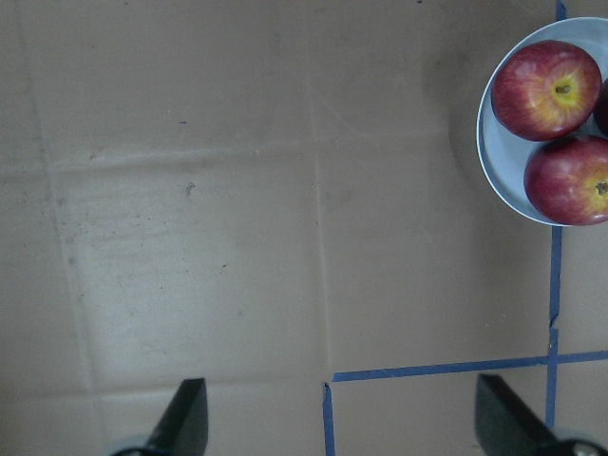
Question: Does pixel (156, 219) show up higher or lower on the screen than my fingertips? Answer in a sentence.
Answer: In the picture, pixel (156, 219) appears higher than the fingertips.

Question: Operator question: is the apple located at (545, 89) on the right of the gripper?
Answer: Yes

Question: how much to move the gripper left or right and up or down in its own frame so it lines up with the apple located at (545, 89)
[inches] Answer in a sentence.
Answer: Move the gripper 6.7 inches to the right and 5.7 inches up.

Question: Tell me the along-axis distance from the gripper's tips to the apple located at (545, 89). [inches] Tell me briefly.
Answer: Around 7.6 inches to go.

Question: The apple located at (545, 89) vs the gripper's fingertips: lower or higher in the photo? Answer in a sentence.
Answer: In the photo, the apple located at (545, 89) appears higher than the gripper's fingertips.

